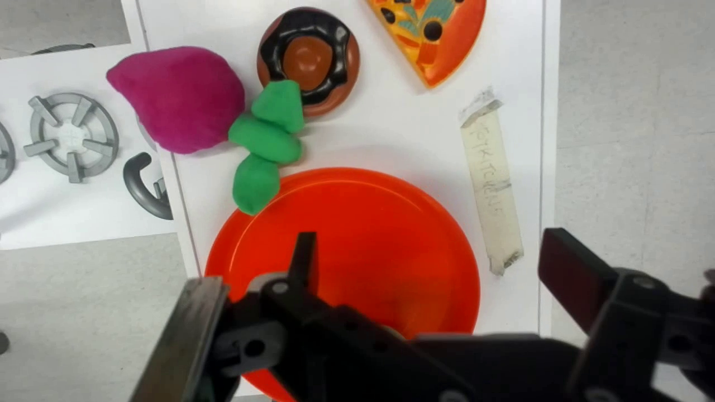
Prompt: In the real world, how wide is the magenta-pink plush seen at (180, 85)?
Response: Roughly 5.8 cm.

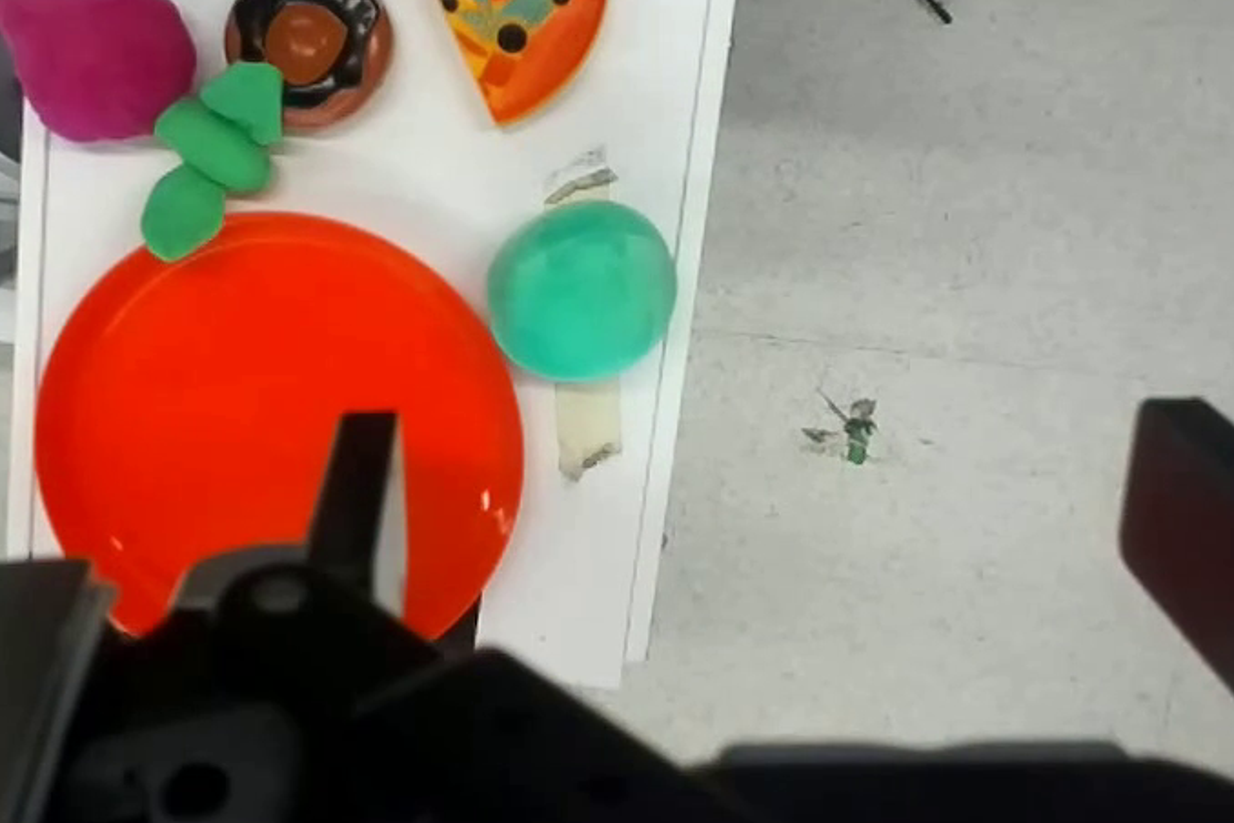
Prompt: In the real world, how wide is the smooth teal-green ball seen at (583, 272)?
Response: Roughly 6.5 cm.

